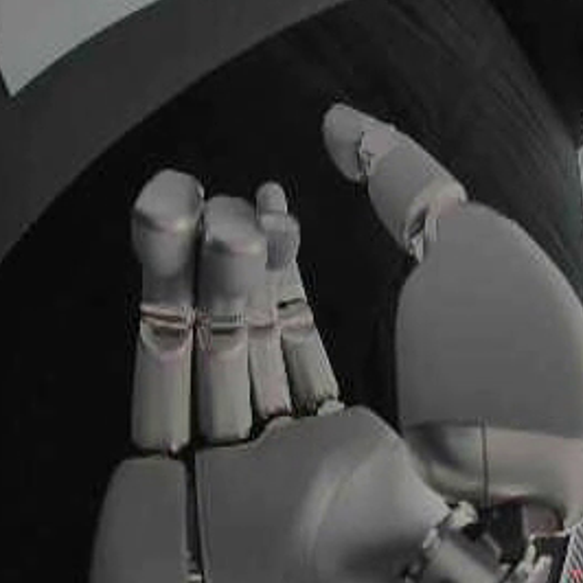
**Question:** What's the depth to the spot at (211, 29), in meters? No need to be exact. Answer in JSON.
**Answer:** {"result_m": 0.25}

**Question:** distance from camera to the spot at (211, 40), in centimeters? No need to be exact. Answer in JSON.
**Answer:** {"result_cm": 27}

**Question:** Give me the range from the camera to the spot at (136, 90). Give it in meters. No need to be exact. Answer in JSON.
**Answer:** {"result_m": 0.23}

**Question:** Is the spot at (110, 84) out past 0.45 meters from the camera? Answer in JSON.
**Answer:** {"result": false}

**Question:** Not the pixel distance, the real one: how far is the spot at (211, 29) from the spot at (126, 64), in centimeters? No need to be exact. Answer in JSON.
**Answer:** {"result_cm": 10}

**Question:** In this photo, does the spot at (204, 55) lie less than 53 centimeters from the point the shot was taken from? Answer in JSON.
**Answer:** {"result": true}

